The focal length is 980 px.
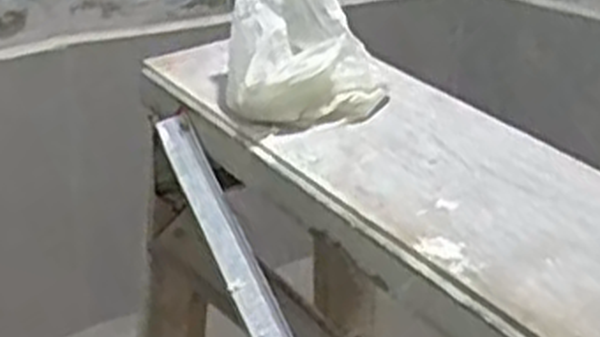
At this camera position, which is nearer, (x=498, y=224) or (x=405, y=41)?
(x=498, y=224)

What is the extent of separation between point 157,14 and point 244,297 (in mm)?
737

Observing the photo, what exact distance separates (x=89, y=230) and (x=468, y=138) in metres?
0.809

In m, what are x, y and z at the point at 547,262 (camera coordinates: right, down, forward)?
(0.175, 0.066, 0.699)

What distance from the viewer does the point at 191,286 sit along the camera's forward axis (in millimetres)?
1052

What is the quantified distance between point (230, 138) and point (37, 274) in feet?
2.428

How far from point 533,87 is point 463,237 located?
1.132 metres

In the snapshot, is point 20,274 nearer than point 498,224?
No

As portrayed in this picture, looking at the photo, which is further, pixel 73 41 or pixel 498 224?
pixel 73 41

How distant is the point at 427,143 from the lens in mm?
853

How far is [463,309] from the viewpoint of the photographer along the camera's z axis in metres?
0.658

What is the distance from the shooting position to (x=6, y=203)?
4.767ft

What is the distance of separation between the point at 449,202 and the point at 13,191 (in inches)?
34.64

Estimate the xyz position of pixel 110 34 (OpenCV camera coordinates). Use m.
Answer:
(-0.279, -0.197, 1.439)

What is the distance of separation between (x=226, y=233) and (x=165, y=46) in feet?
2.313

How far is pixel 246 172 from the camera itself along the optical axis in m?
0.857

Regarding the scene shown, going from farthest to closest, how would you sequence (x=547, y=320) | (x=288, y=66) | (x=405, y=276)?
(x=288, y=66), (x=405, y=276), (x=547, y=320)

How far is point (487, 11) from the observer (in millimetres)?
1789

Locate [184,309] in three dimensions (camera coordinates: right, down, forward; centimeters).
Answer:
(-12.7, 15.5, 107.5)

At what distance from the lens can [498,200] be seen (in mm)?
766

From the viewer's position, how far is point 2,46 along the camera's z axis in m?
1.347

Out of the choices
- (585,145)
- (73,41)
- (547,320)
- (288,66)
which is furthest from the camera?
(585,145)

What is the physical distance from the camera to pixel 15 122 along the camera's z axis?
1415 millimetres
